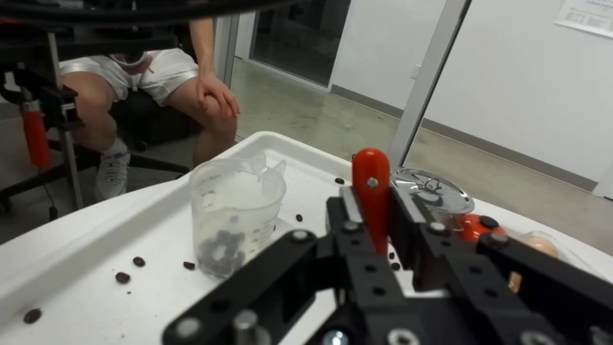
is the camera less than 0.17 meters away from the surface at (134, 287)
nope
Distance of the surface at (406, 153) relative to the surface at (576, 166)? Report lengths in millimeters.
1650 millimeters
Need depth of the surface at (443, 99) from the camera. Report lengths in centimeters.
276.3 centimeters
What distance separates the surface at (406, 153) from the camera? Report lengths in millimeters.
1671 millimeters
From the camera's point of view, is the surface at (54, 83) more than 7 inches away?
yep
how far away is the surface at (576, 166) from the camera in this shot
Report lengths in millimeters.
2485 millimeters
